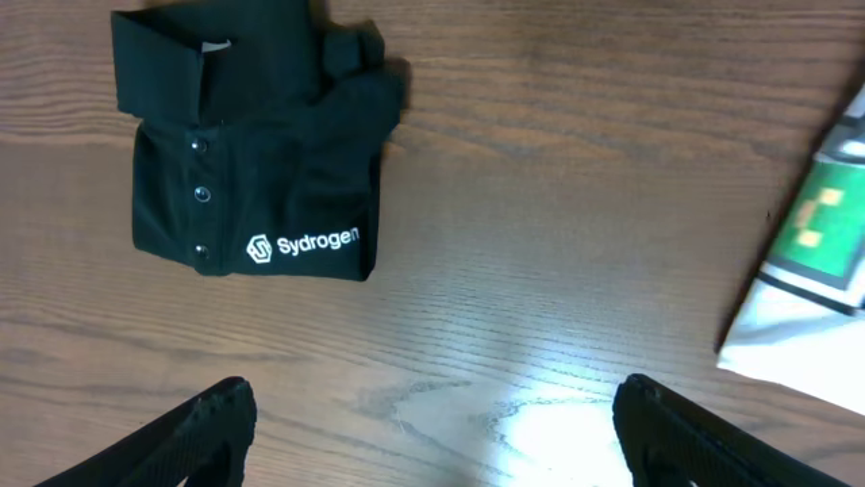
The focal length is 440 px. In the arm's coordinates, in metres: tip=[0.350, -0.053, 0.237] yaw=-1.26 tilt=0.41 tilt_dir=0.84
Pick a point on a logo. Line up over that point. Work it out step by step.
Logo: pixel (260, 249)
Where the gripper would land: (503, 256)
Offset right in the picture ≈ -0.181 m
Offset up in the picture ≈ 0.002 m
Picture right, in the arm's axes = (cos(yaw), sin(yaw)) = (cos(-1.26), sin(-1.26)) = (0.306, -0.952)
Picture up, in the arm's axes = (-sin(yaw), cos(yaw)) = (0.952, 0.306)
Move = offset right × picture right + offset up × picture up = -0.181 × (0.306, -0.952) + 0.002 × (0.952, 0.306) = (-0.053, 0.173) m
Target = tip + move = (0.350, -0.053) + (-0.053, 0.173) = (0.297, 0.120) m
Distance to move = √((-0.053)² + 0.173²) = 0.181 m
Already lined up (within 0.02 m)? 0.181 ≥ 0.02, so no
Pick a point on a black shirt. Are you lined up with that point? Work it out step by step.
Black shirt: pixel (265, 99)
Where the gripper would land: (503, 256)
Offset right in the picture ≈ -0.172 m
Offset up in the picture ≈ 0.113 m
Picture right, in the arm's axes = (cos(yaw), sin(yaw)) = (cos(-1.26), sin(-1.26)) = (0.306, -0.952)
Picture up, in the arm's axes = (-sin(yaw), cos(yaw)) = (0.952, 0.306)
Move = offset right × picture right + offset up × picture up = -0.172 × (0.306, -0.952) + 0.113 × (0.952, 0.306) = (0.055, 0.198) m
Target = tip + move = (0.350, -0.053) + (0.055, 0.198) = (0.405, 0.145) m
Distance to move = √(0.055² + 0.198²) = 0.205 m
Lined up (within 0.02 m)? 0.205 ≥ 0.02, so no
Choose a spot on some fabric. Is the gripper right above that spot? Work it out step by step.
Fabric: pixel (794, 340)
Where the gripper would land: (503, 256)
Offset right in the picture ≈ 0.190 m
Offset up in the picture ≈ -0.045 m
Picture right, in the arm's axes = (cos(yaw), sin(yaw)) = (cos(-1.26), sin(-1.26)) = (0.306, -0.952)
Picture up, in the arm's axes = (-sin(yaw), cos(yaw)) = (0.952, 0.306)
Move = offset right × picture right + offset up × picture up = 0.190 × (0.306, -0.952) + (-0.045) × (0.952, 0.306) = (0.015, -0.195) m
Target = tip + move = (0.350, -0.053) + (0.015, -0.195) = (0.365, -0.248) m
Distance to move = √(0.015² + (-0.195)²) = 0.196 m
Lined up (within 0.02 m)? 0.196 ≥ 0.02, so no
